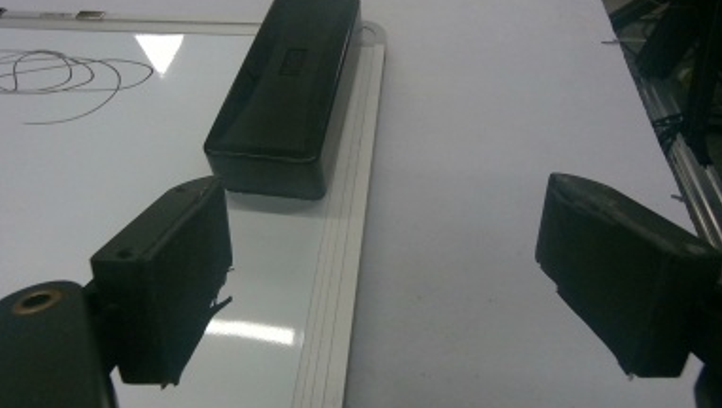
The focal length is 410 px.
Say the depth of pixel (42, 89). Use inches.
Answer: 9.3 inches
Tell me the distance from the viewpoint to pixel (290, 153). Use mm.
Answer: 167 millimetres
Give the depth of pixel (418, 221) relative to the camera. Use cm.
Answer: 19.0 centimetres
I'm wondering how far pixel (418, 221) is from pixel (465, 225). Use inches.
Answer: 0.8 inches
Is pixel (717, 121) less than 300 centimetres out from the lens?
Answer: Yes
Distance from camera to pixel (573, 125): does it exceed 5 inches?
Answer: Yes
